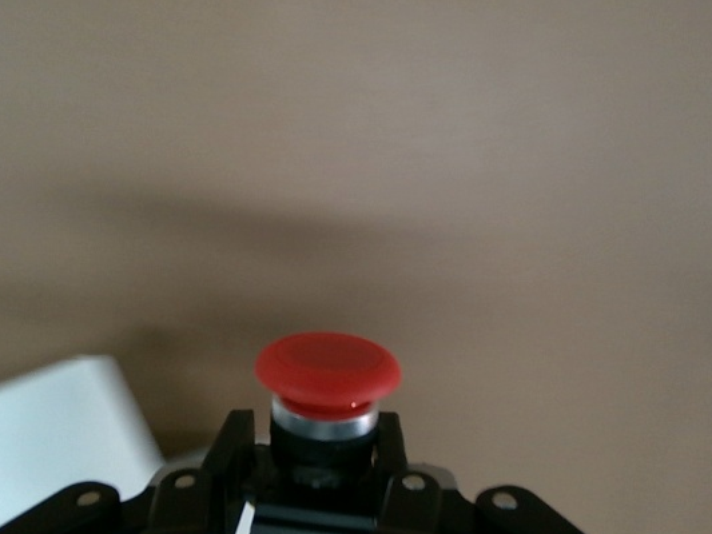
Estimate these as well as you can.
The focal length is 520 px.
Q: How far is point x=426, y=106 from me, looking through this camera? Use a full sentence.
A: As far as I can tell, point x=426, y=106 is 40.3 centimetres from the camera.
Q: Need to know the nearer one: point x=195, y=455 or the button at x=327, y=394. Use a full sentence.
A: Of point x=195, y=455 and the button at x=327, y=394, the lower depth value goes to the button at x=327, y=394.
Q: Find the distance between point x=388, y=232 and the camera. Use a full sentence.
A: The range from the camera to point x=388, y=232 is 42.5 centimetres.
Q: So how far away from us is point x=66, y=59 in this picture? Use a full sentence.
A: Relative to the camera, point x=66, y=59 sits at a depth of 39.7 centimetres.
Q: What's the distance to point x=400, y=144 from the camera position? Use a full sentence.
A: The distance between the lens and point x=400, y=144 is 41.0 centimetres.
